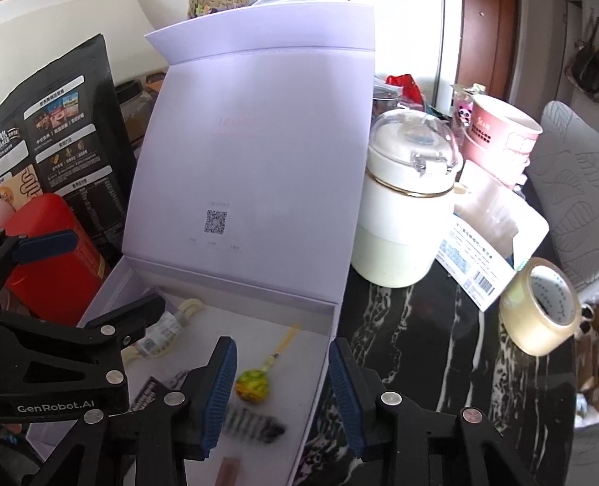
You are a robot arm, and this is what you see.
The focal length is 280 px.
<question>If I'm looking through this camera, how far away is point (289, 306)? Tell me briefly.</question>
<answer>Point (289, 306) sits 22.4 cm from the camera.</answer>
<question>Which one is less deep in the scene, point (100, 393) or point (248, 230)? Answer in a sentence.</question>
<answer>Of point (100, 393) and point (248, 230), nearest the camera position is point (100, 393).</answer>
<question>What depth does the camera see point (335, 92) at? Answer in a sentence.</question>
<answer>The distance between the camera and point (335, 92) comes out to 20.7 cm.</answer>
<question>How do point (91, 129) and point (151, 312) compare, which is closer to the camera? Tell me briefly.</question>
<answer>Depth-wise, of point (91, 129) and point (151, 312), the nearer is point (151, 312).</answer>
<question>quick q: point (107, 156) under 50 cm from the cam? Reply YES or NO.</question>
<answer>YES</answer>
